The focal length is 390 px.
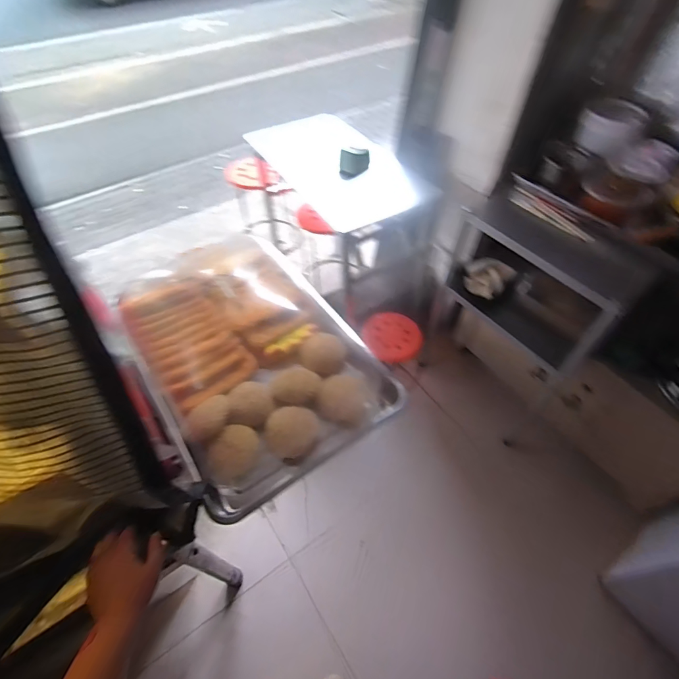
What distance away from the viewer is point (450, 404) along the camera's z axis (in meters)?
1.686

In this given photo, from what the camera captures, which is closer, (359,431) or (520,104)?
(359,431)

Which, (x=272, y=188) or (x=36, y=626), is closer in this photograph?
(x=36, y=626)

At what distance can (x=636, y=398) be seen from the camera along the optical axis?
4.000 feet

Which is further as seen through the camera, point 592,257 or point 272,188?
point 272,188

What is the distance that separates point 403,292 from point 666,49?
1051 millimetres

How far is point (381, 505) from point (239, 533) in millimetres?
531

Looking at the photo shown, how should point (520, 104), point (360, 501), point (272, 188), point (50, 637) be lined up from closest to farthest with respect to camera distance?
point (50, 637), point (520, 104), point (360, 501), point (272, 188)

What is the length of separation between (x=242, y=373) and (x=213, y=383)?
60 mm

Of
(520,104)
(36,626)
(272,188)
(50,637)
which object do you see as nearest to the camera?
(36,626)

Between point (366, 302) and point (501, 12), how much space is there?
991 mm

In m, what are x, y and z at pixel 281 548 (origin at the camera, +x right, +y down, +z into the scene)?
(-0.203, 0.736, 1.371)

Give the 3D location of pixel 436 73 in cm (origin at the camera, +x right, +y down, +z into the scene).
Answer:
(31.9, -87.6, 128.1)

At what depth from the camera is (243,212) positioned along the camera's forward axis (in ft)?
7.958

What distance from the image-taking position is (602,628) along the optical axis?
115.5cm

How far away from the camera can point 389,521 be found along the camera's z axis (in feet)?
4.831

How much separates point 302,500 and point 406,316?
0.831 metres

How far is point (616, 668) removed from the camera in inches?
43.29

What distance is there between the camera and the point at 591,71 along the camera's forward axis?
1.259 m

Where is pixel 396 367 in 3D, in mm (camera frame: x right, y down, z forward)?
(267, 131, 1828)

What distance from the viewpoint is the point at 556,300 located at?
1.243 metres

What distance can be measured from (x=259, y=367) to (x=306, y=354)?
102 millimetres

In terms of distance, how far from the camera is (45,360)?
29.7cm
